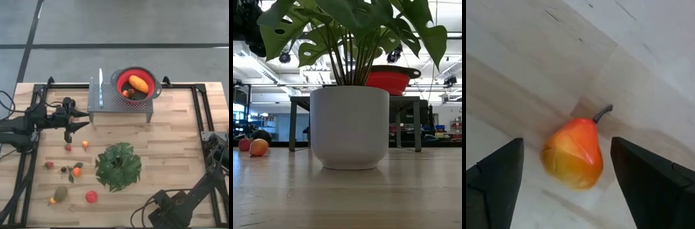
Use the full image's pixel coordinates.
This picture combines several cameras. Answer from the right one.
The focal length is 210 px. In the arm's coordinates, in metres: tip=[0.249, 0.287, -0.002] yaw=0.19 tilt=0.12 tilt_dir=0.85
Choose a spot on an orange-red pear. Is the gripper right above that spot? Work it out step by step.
Orange-red pear: at (572, 152)
Spot straight below the gripper: (573, 148)
Offset right in the image ≈ -0.004 m
Offset up in the image ≈ 0.006 m
Image right, in the arm's axes = (cos(yaw), sin(yaw)) = (cos(0.19), sin(0.19)) = (0.982, 0.189)
Image up, in the arm's axes = (-sin(yaw), cos(yaw)) = (-0.189, 0.982)
Move = offset right · image right + offset up · image up = -0.004 · (0.982, 0.189) + 0.006 · (-0.189, 0.982) = (-0.005, 0.005) m
Target = tip + move = (0.249, 0.287) + (-0.005, 0.005) = (0.244, 0.292) m
Distance to move = √((-0.005)² + 0.005²) = 0.007 m
Lined up (within 0.02 m)? 0.007 < 0.02, so yes
